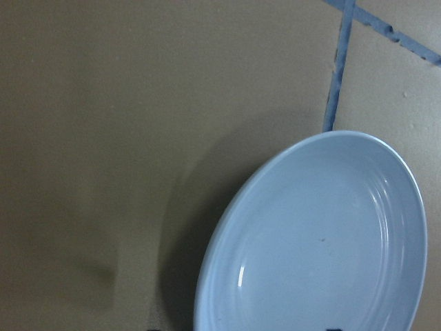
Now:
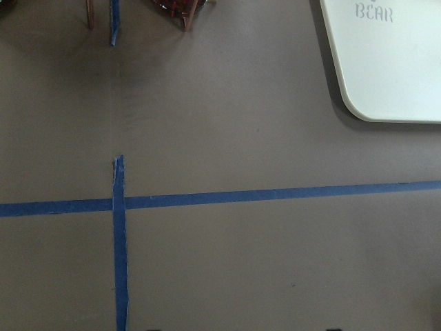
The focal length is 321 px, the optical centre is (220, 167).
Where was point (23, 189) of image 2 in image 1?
out of view
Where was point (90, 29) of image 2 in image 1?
out of view
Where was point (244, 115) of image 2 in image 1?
out of view
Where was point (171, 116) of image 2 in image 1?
out of view
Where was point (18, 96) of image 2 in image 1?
out of view
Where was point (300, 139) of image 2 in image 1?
out of view
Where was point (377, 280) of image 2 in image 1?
[79, 68]
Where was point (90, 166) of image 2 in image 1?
out of view
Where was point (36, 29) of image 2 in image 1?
out of view
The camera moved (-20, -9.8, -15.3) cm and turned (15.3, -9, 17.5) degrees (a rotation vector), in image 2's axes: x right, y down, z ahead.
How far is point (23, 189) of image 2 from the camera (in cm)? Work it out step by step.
Match in image 1: out of view, so can't triangulate
Depth by eye ≈ 24.3 cm
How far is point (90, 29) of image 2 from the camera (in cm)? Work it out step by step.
Match in image 1: out of view, so can't triangulate
Depth by eye ≈ 29.5 cm
